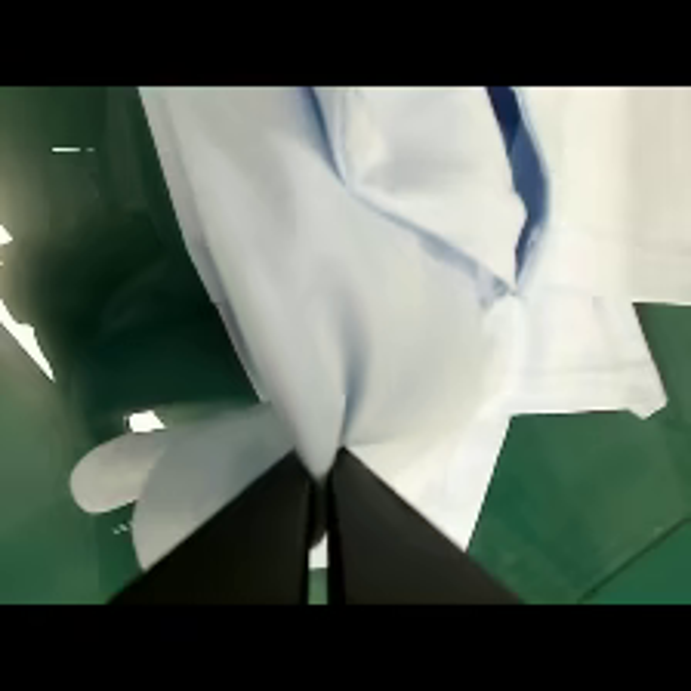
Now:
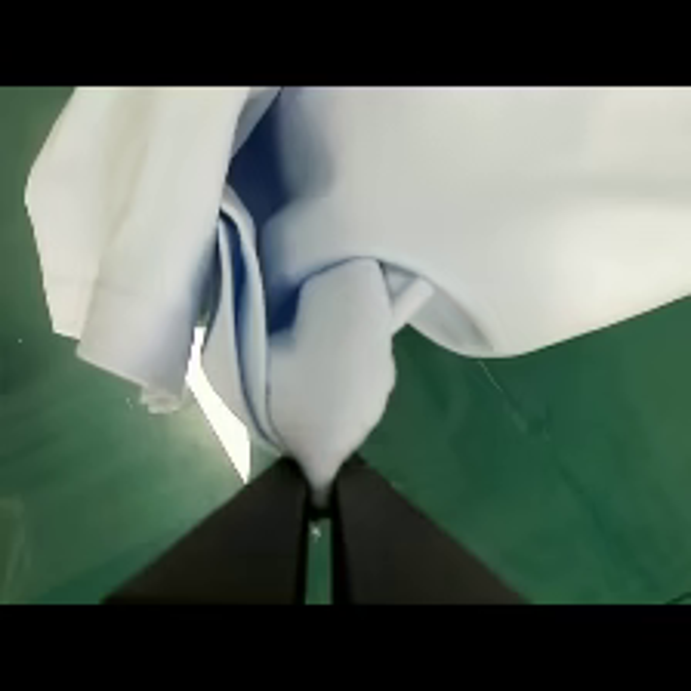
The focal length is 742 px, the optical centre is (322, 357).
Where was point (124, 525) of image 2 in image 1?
out of view
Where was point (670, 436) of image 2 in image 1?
[556, 453]
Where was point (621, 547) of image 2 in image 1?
[516, 570]
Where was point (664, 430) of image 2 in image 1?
[550, 448]
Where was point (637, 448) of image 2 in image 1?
[524, 471]
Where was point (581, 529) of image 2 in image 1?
[476, 560]
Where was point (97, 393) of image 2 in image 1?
out of view
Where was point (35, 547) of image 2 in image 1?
out of view
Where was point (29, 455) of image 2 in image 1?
out of view
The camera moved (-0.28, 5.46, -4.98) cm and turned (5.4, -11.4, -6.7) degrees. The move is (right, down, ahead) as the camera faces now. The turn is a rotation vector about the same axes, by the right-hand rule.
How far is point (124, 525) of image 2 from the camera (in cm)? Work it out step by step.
Match in image 1: out of view, so can't triangulate
Depth ≈ 35.7 cm
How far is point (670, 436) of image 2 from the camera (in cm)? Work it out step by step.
Match in image 1: (556, 453)
Lens distortion: small
Without the rotation = (556, 453) rotated by (-5.4, 11.4, 6.7) degrees = (719, 576)
Shift in y = 576 − 436 = 140 px
Pixels from centre = 576 − 357 = 219 px
Depth = (focal length × move down − pixels from centre × move ahead) ÷ shift = (742 × 5.46 − 219 × (-4.98)) ÷ 140 = (4051.32 − (-1090.62)) ÷ 140 = 5141.94 ÷ 140 = 36.7 cm
